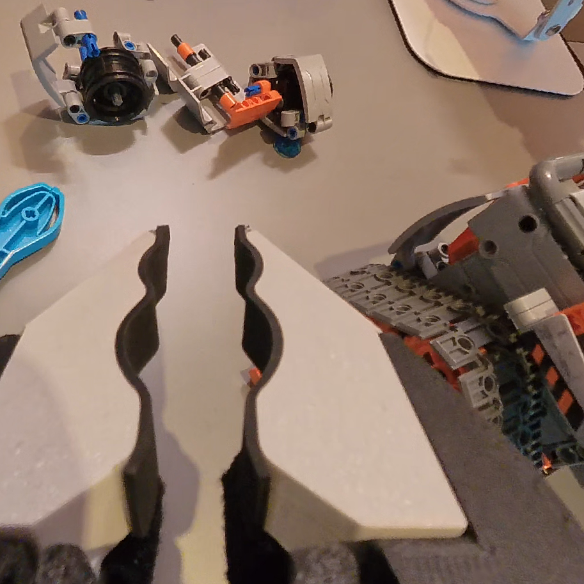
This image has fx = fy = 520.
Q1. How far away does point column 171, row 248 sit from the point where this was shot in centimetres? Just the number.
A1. 23.9

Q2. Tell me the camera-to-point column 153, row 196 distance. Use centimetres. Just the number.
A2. 24.6

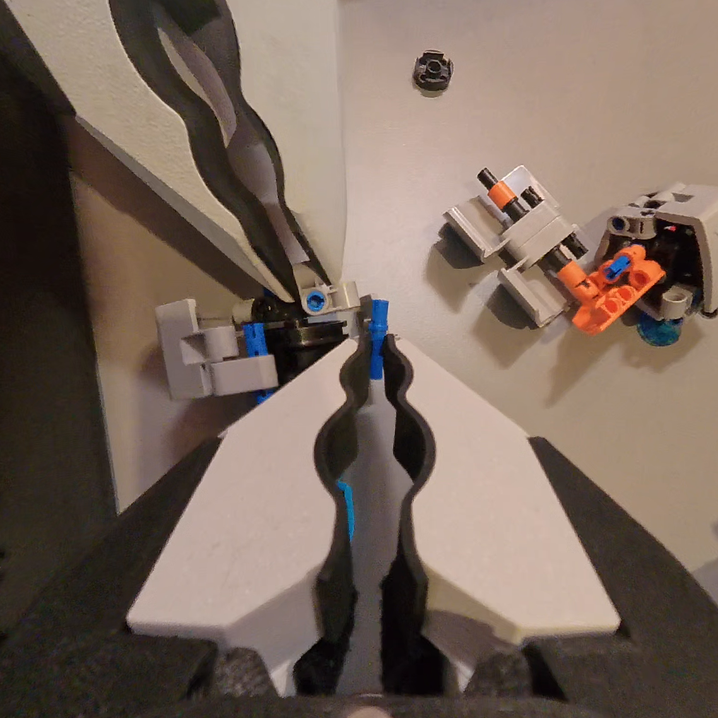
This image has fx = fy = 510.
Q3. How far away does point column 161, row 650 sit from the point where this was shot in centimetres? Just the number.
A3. 5.9

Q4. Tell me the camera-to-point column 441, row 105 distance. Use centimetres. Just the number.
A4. 21.6

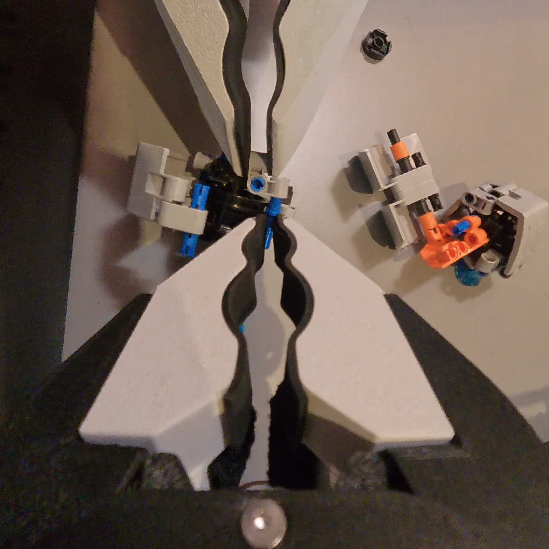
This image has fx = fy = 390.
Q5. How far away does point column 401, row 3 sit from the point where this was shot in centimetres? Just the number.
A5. 22.5

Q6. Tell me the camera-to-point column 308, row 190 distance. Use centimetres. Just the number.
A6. 19.5

